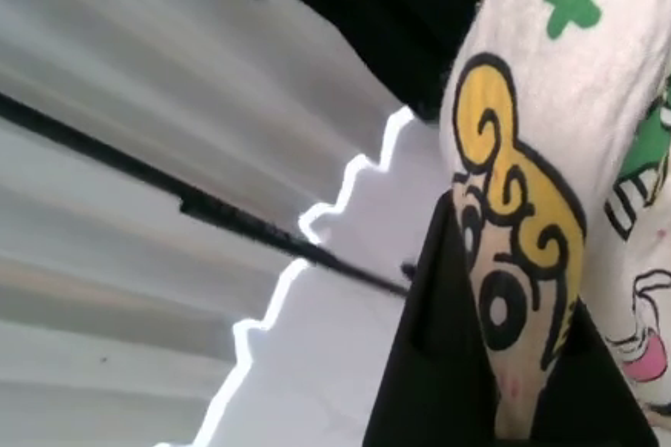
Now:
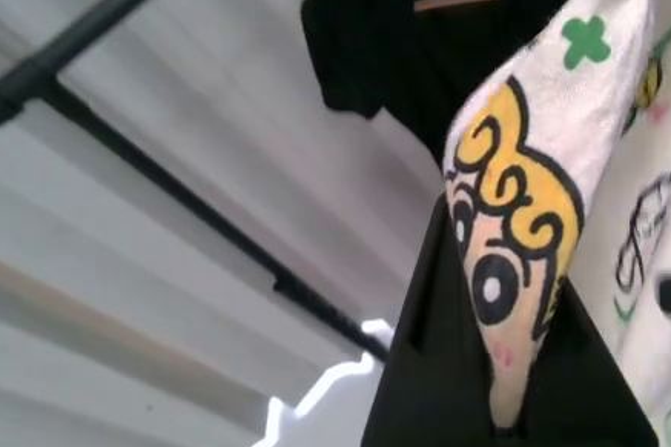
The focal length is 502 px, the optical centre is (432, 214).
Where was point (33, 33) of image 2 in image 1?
out of view
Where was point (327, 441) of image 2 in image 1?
[300, 352]
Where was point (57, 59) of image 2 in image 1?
out of view
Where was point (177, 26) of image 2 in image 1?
out of view
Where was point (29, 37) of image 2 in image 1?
out of view
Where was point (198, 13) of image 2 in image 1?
out of view
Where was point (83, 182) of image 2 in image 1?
out of view
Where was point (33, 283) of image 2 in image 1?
out of view
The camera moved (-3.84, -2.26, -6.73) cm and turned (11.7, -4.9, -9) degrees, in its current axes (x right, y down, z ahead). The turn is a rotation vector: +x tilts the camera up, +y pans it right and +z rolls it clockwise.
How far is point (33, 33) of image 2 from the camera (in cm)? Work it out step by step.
Match in image 1: out of view, so can't triangulate
Depth ≈ 80.8 cm
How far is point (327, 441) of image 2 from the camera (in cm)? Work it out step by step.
Match in image 1: (300, 352)
Lens distortion: small
With the camera's turn undone = (300, 352) rotated by (-11.7, 4.9, 9) degrees = (307, 445)
Disparity in x = 307 − 327 = -20 px
Pixels from centre = 307 − 432 = -125 px
Depth = (focal length × move right − pixels from centre × move ahead) / disparity = (502 × (-3.84) − (-125) × (-6.73)) / (-20) = (-1927.68 − 841.25) / (-20) = -2768.93 / (-20) = 138.4 cm
